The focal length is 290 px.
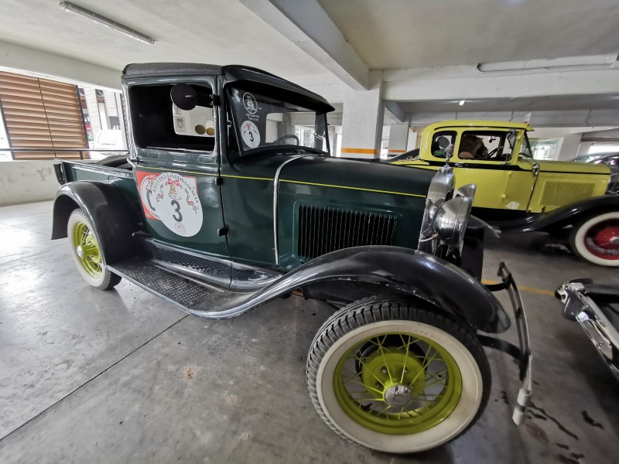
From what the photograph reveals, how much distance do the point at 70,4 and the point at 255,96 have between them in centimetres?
588

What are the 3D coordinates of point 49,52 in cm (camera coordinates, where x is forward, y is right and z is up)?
(796, -725, 501)

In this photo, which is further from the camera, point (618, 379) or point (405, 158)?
point (405, 158)

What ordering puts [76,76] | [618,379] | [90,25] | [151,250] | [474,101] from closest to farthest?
[618,379], [151,250], [90,25], [76,76], [474,101]

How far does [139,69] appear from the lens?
2197 mm

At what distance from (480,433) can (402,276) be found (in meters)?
1.10

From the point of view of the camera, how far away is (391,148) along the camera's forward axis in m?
18.1

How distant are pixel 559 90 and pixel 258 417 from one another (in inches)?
398

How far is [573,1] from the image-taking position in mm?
4434

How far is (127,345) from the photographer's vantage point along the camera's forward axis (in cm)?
224

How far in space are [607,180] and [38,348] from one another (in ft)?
25.0

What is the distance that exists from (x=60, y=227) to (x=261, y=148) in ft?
8.87

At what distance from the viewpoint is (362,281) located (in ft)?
4.70

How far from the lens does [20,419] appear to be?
63.7 inches

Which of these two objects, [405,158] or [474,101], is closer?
[405,158]

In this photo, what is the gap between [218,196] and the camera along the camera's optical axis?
7.24 ft

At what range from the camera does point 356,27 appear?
5.77 m

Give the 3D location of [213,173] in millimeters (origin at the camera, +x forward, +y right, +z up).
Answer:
(2145, -722, 438)

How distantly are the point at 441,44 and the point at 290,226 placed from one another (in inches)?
269

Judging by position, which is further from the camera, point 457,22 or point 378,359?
point 457,22

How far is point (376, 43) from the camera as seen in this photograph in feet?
21.9

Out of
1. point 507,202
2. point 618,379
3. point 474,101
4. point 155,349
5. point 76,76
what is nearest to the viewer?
point 618,379

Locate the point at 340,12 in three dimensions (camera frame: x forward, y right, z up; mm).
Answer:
(5176, 553, 3971)
